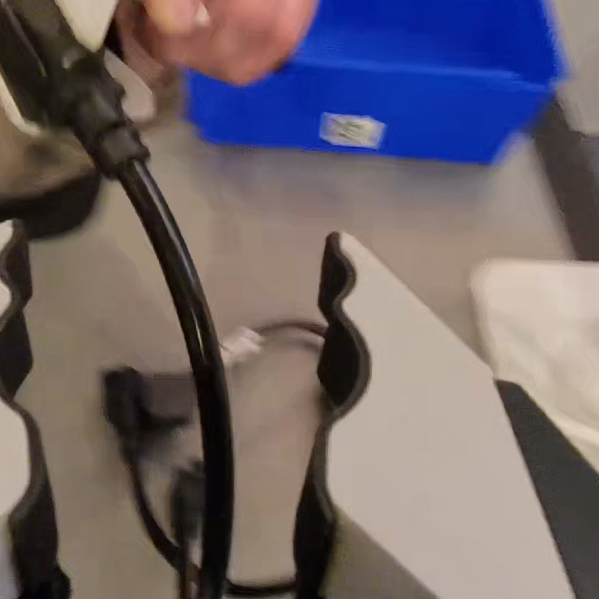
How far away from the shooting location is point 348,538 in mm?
72

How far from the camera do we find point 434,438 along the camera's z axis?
8.6cm

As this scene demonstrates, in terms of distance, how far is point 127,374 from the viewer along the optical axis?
406 millimetres

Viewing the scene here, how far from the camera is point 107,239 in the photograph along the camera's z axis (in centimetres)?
50.1

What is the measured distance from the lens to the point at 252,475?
0.410 metres

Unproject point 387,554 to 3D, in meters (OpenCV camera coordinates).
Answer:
(0.008, 0.027, 0.070)

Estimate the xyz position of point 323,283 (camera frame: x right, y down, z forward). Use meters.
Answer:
(0.003, -0.003, 0.135)

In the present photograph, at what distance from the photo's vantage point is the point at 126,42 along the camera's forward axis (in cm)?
23.3

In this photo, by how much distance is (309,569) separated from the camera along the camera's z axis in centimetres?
8.0

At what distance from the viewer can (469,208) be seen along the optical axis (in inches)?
22.10
